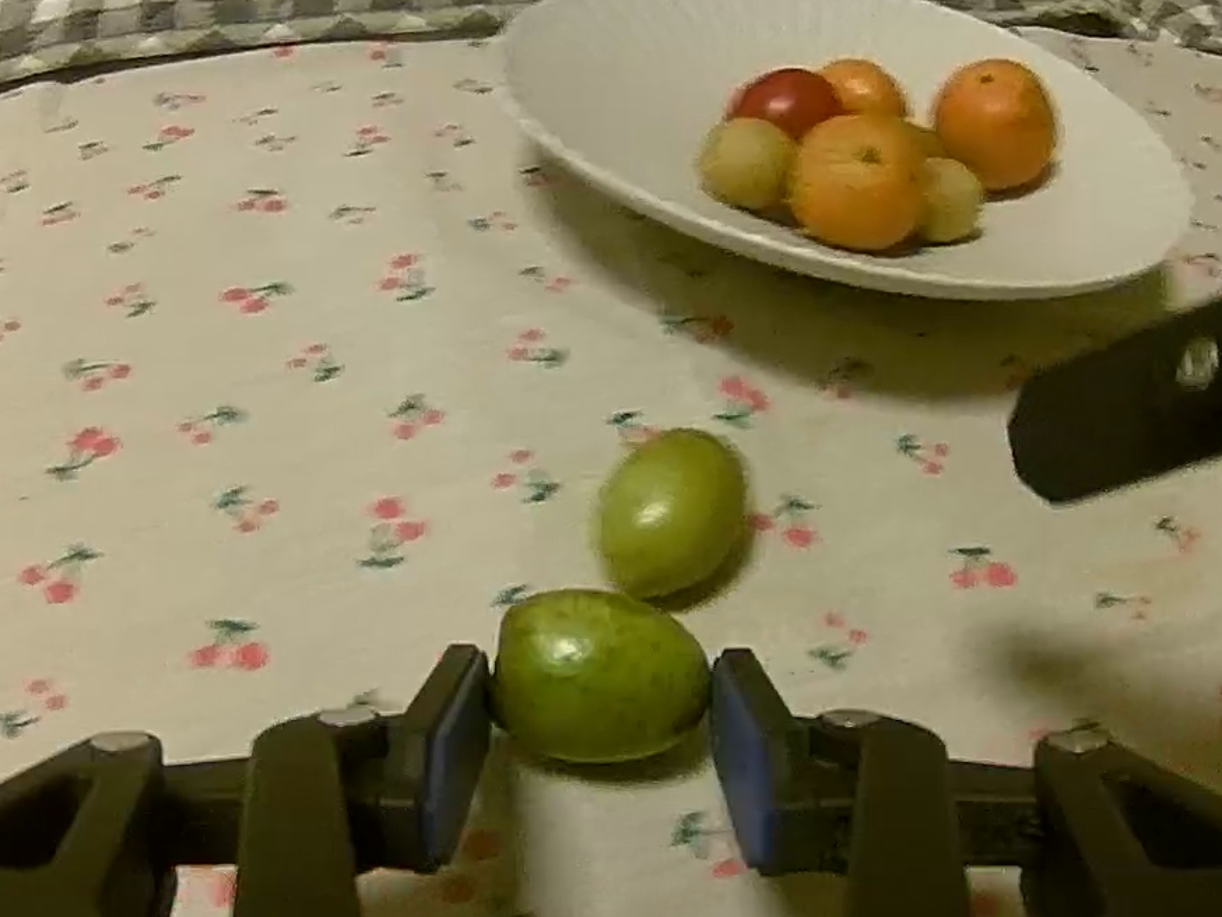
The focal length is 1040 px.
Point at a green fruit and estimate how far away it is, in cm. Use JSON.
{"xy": [596, 675], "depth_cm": 14.1}
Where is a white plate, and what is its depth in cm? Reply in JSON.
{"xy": [618, 70], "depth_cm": 31.8}
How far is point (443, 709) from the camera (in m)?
0.12
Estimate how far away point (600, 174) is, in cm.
23.1
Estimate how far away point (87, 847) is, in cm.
7.2
